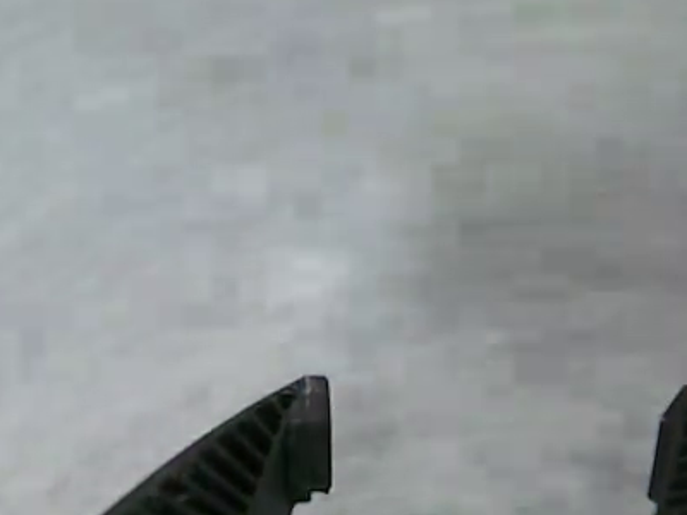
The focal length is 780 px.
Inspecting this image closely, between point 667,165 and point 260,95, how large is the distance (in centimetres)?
7.3

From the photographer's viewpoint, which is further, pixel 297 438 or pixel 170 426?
pixel 170 426

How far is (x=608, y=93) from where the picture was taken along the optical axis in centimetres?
13.5

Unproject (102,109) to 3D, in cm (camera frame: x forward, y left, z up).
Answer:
(14.1, 4.3, 2.6)

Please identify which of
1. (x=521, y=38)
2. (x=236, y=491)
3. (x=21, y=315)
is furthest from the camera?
(x=21, y=315)

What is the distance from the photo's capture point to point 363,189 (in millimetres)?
143

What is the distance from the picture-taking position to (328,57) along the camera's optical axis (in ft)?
0.445

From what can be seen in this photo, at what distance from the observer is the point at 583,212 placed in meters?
0.143

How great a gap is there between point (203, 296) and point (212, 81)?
0.041 metres

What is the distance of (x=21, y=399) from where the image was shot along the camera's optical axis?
16.2cm

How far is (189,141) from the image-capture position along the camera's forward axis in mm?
142

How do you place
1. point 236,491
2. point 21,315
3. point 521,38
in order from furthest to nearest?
1. point 21,315
2. point 521,38
3. point 236,491

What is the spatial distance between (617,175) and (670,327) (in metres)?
0.032

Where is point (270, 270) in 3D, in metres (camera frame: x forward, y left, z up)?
(0.150, 0.014, -0.002)

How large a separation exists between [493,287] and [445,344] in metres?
0.015

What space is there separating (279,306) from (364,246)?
0.068 ft

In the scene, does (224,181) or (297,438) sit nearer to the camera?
(297,438)

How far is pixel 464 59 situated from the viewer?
5.30 inches

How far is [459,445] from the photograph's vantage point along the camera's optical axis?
0.161 meters

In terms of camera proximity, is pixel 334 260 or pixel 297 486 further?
pixel 334 260

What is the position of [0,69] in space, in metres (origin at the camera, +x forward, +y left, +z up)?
(0.139, 0.060, 0.033)

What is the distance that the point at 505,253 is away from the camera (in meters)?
0.146

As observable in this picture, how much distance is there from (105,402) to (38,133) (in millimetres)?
56
